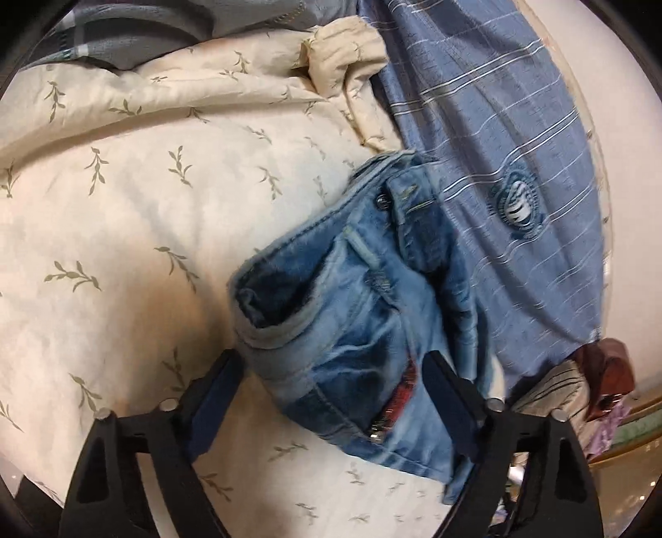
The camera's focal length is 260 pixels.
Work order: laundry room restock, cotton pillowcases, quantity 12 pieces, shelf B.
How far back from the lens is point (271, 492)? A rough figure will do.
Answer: 0.11 metres
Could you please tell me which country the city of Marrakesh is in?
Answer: Marrakesh is in Morocco.
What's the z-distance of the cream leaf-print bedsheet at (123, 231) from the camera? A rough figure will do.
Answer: 0.08 metres
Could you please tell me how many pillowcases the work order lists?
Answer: The work order lists 12 pieces.
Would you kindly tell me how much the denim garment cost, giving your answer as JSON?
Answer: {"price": null, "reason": "The photo does not show what the garment cost, so I can't tell."}
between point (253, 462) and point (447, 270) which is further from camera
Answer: point (447, 270)
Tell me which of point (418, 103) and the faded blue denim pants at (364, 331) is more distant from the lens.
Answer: point (418, 103)
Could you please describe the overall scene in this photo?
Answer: A crumpled piece of blue denim clothing lies on cream fabric printed with small leafy sprigs, with the dark jaws of a gripper on either side of it. A blue striped cloth with a round patch is spread to the right, and a grey cloth lies along the top. More items are partly visible in the lower right corner.
